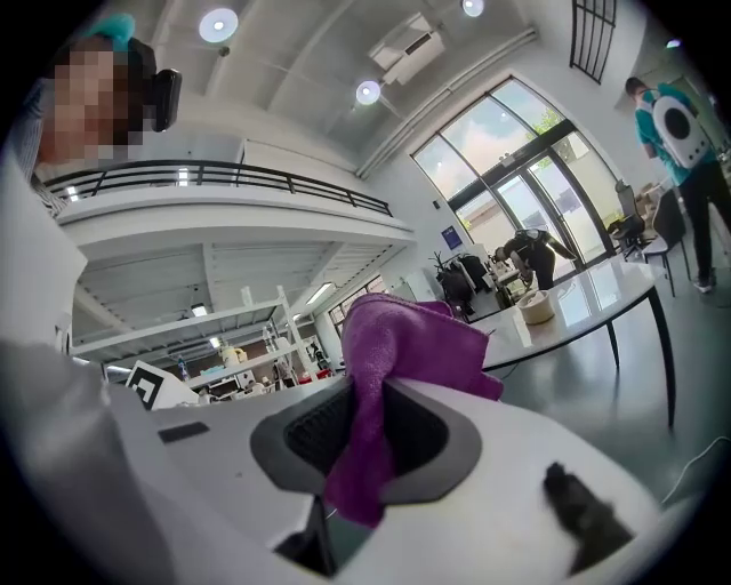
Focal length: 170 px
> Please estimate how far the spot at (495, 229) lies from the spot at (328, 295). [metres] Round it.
5.4
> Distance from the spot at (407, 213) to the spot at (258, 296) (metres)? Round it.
4.1
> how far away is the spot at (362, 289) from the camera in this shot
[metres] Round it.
5.8
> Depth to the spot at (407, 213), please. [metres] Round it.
4.1
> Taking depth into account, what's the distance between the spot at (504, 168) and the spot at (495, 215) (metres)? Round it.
1.1
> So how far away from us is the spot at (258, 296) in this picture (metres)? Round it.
3.5
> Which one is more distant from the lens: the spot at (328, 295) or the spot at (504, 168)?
spot at (328, 295)
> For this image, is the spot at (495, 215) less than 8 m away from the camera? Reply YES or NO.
YES
